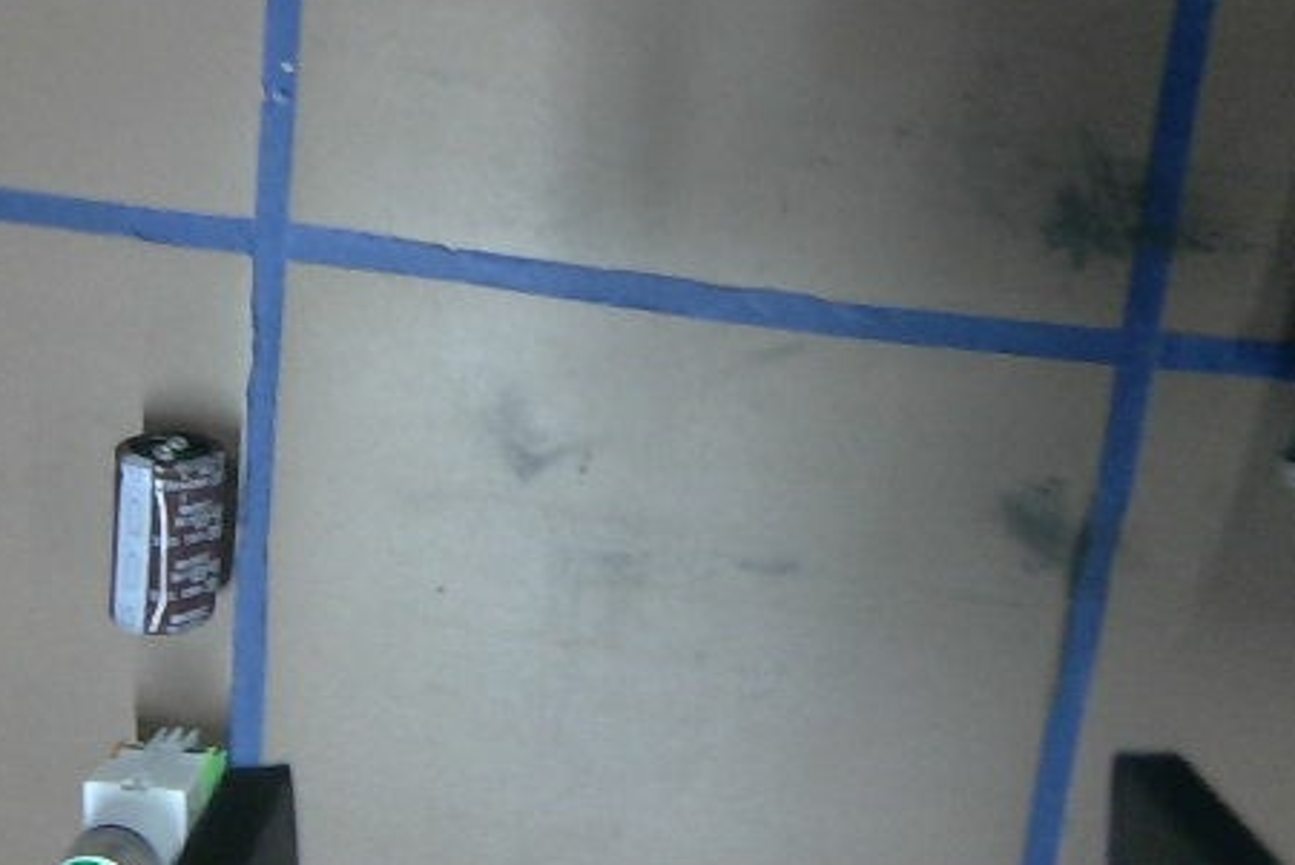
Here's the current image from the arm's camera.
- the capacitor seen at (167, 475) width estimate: 1.3 inches
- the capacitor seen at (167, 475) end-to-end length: 2.3 inches
